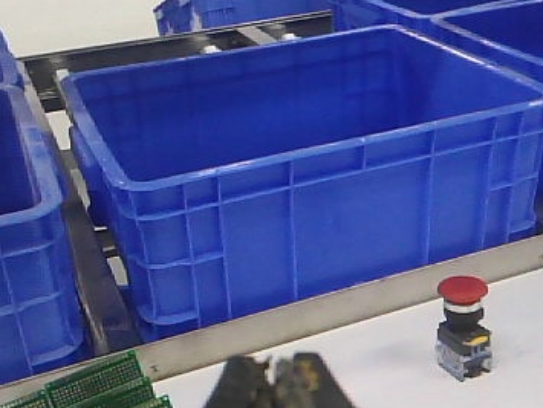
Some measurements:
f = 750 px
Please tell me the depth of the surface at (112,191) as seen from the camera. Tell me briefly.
24.3 in from the camera.
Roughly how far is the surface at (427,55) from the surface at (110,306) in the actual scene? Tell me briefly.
Best guess: 18.7 in.
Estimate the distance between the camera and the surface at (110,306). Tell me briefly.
The surface at (110,306) sits about 27.1 in away.
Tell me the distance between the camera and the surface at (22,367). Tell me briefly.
Maybe 24.0 in.
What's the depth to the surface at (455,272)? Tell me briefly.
Around 28.9 in.
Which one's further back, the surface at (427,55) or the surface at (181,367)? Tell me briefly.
Farther: the surface at (427,55)
